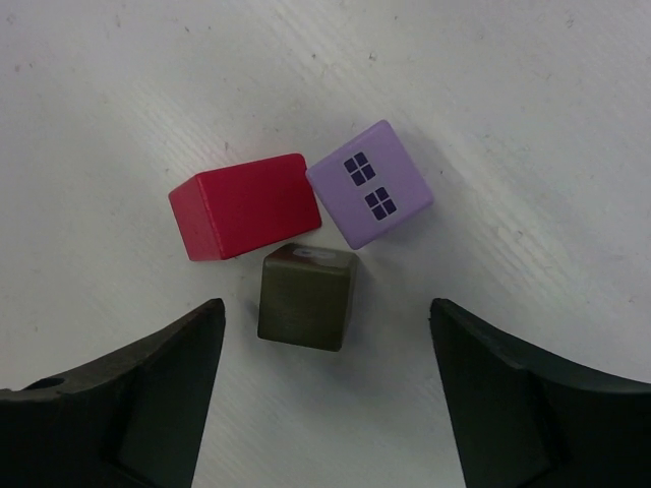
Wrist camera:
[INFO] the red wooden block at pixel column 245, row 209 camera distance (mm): 137
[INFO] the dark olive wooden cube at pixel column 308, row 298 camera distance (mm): 131
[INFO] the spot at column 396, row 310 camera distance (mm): 157
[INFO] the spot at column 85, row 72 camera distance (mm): 158
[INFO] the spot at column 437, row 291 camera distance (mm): 153
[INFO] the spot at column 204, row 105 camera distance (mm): 154
